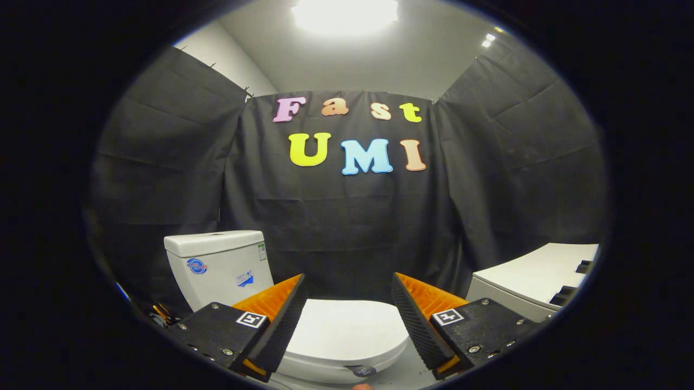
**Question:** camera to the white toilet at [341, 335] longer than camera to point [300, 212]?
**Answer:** No

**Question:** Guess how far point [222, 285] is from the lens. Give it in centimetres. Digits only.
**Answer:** 32.8

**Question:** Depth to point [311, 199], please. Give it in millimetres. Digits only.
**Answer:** 1211

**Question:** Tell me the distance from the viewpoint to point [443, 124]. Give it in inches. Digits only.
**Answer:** 51.8

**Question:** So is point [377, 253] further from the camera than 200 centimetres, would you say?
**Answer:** No

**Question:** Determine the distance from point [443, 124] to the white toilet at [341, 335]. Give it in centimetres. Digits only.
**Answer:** 177.6

